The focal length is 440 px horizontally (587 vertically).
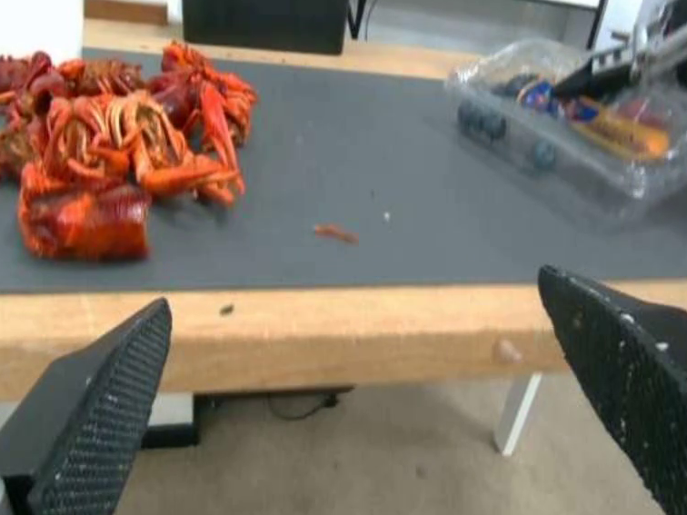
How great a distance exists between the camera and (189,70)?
345mm

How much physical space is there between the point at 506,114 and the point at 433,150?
0.221 ft

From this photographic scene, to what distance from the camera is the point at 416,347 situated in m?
0.19

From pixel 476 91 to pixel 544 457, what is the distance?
3.433 ft

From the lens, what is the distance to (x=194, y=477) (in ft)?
3.27

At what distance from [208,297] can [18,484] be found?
0.12 m

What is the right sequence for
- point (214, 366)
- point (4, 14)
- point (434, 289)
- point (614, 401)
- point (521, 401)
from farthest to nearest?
point (521, 401) → point (4, 14) → point (434, 289) → point (214, 366) → point (614, 401)

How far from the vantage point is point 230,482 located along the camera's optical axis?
3.293 feet

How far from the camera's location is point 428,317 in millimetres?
197

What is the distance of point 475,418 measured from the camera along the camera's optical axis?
1.27m

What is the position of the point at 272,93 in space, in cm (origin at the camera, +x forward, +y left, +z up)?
(42.7, 7.0, 12.0)

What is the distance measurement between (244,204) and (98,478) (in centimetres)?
17.5

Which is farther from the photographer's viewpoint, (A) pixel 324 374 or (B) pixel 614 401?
(A) pixel 324 374

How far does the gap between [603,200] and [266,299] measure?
0.852 ft

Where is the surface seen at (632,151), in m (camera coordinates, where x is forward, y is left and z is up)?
(0.312, -0.195, 0.054)

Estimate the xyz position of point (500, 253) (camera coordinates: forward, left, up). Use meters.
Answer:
(0.247, -0.085, 0.001)

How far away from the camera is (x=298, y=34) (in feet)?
1.99

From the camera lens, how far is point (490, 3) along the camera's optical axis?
9.485 ft

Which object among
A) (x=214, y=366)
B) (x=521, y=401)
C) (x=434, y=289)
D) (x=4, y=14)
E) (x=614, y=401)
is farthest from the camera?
(x=521, y=401)

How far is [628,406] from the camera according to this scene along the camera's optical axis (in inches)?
3.48

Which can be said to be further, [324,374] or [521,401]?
[521,401]

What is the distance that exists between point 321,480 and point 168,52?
2.832 feet

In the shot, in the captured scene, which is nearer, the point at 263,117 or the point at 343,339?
the point at 343,339
